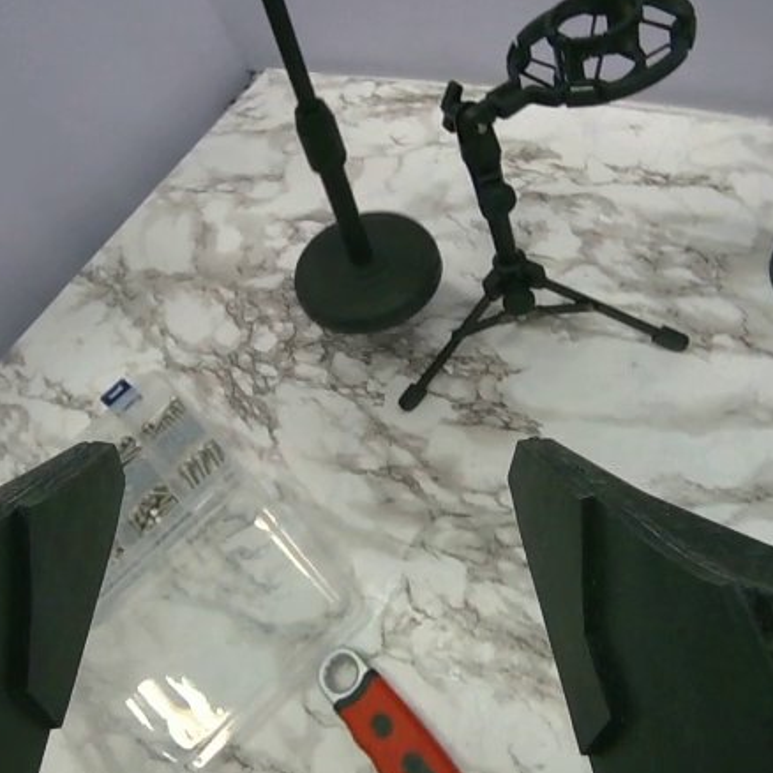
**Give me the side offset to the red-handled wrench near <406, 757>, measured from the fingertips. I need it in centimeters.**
About 4.1 centimeters right, I think.

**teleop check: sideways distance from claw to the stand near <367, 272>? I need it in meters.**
It's 0.026 meters right.

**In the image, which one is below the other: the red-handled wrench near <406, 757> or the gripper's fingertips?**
In the image, the red-handled wrench near <406, 757> is below the gripper's fingertips.

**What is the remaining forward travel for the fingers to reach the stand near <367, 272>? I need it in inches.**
11.5 inches along the approach axis.

